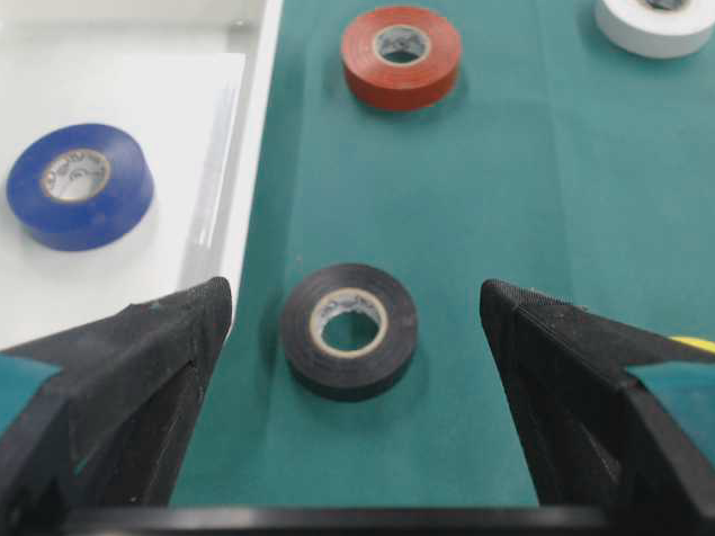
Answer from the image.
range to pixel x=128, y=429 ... 5 inches
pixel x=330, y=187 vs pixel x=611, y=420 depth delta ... 12 inches
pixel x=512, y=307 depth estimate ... 6 inches
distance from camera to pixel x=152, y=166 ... 17 inches
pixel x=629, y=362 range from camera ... 4 inches
